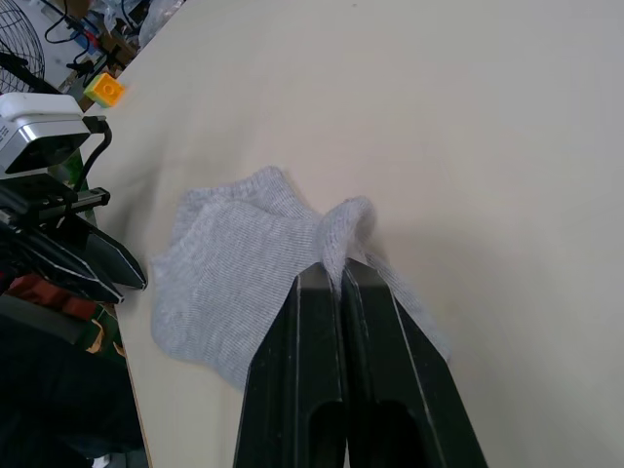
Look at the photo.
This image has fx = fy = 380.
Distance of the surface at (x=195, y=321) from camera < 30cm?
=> Yes.
